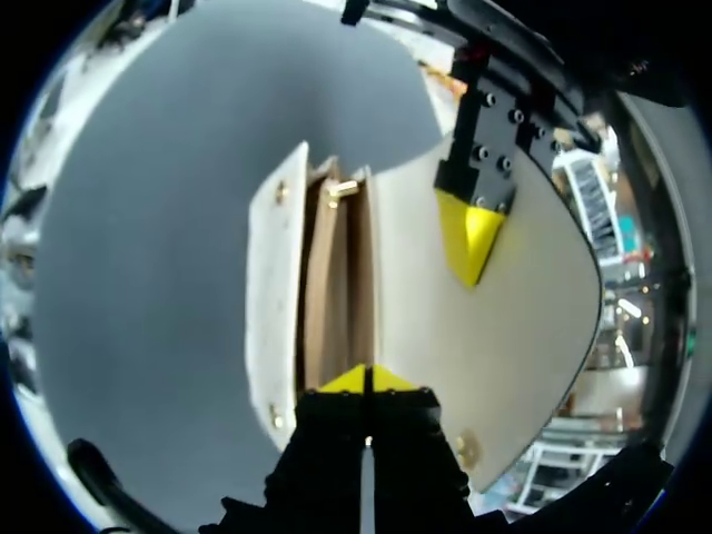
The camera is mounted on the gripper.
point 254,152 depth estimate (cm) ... 22.8
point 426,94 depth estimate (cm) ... 49.6
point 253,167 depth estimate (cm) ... 22.7
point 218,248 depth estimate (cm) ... 19.9
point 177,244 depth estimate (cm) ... 17.3
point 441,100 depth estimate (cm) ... 201.4
